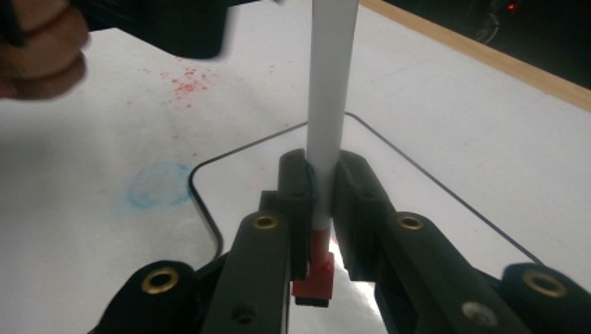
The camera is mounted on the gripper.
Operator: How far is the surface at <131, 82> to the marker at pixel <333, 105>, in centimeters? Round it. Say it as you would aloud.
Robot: Thirty centimetres
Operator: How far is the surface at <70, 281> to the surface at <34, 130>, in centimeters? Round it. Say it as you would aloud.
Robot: Sixteen centimetres
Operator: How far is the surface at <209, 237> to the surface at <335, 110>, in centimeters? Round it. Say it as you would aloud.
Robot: Fourteen centimetres
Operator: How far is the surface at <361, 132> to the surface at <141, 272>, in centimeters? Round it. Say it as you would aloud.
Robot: Twenty-three centimetres
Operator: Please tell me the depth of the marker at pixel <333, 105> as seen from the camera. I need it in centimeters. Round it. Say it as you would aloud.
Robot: Nine centimetres
